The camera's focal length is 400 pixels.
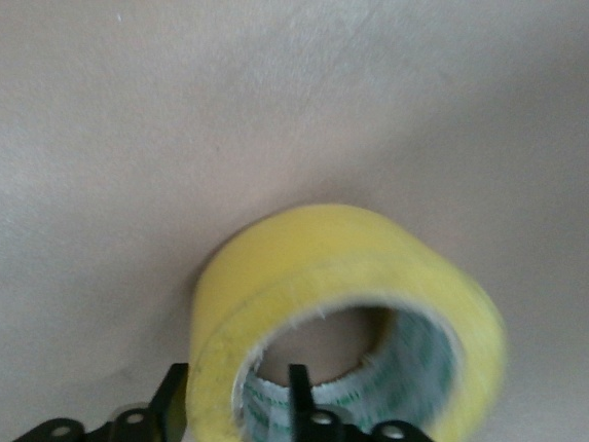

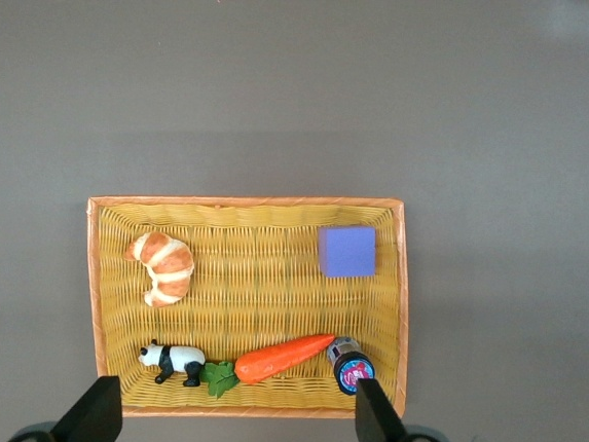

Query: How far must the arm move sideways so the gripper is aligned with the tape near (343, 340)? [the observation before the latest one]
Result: 0.047 m right
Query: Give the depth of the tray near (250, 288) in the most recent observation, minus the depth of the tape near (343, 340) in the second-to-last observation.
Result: 0.378 m
